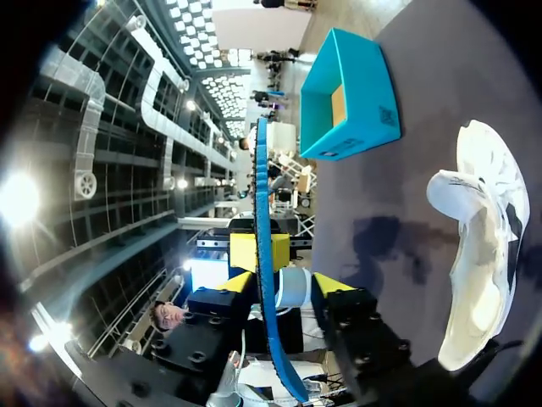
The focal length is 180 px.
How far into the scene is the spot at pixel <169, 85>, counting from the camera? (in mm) 4266mm
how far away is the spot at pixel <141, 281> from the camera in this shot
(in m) 3.999m
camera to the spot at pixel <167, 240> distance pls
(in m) 5.577m
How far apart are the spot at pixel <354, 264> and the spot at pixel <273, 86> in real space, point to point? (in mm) 7485mm
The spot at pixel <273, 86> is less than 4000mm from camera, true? no
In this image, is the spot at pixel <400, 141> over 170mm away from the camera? yes
